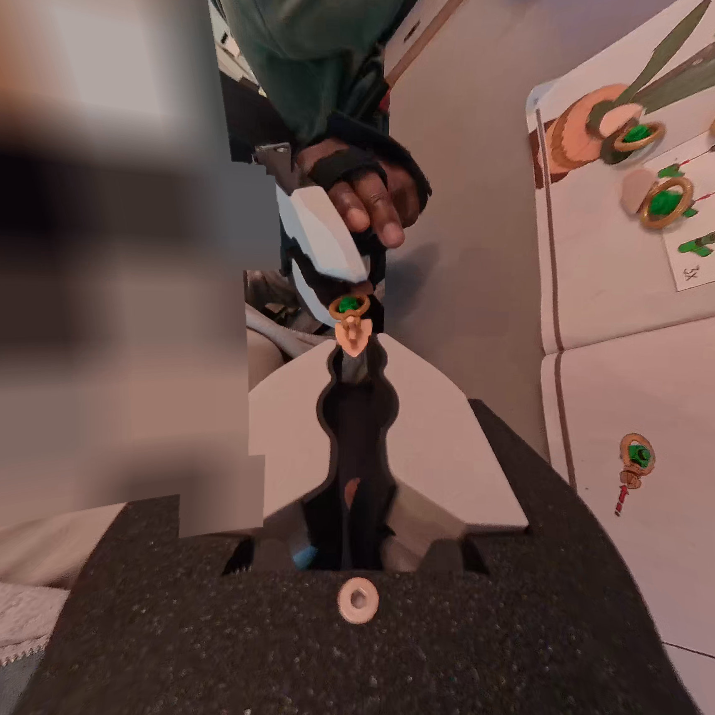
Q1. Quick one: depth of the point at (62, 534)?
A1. ~20 centimetres

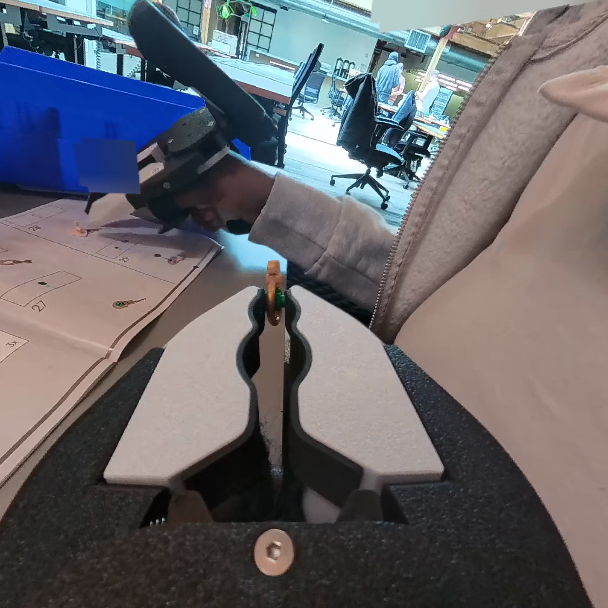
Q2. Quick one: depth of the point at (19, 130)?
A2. ~29 centimetres

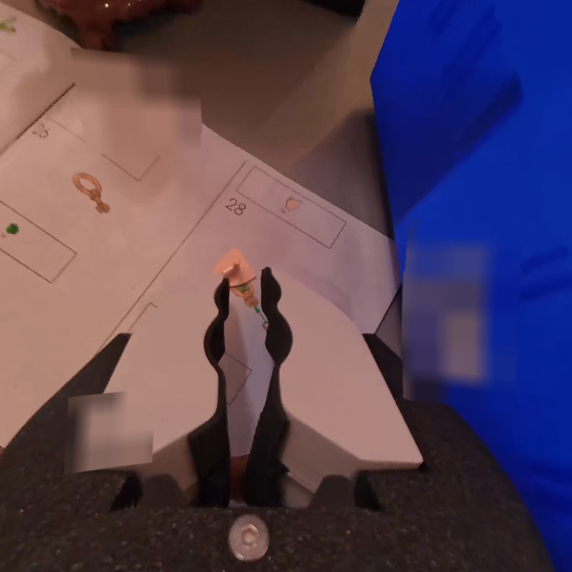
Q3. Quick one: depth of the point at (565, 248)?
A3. ~8 centimetres

